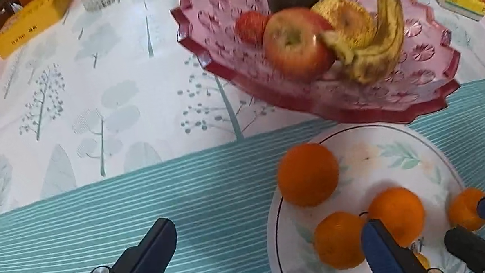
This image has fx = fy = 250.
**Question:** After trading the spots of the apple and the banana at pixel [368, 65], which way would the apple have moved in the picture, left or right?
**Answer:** right

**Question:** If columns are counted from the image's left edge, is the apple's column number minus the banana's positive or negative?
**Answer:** negative

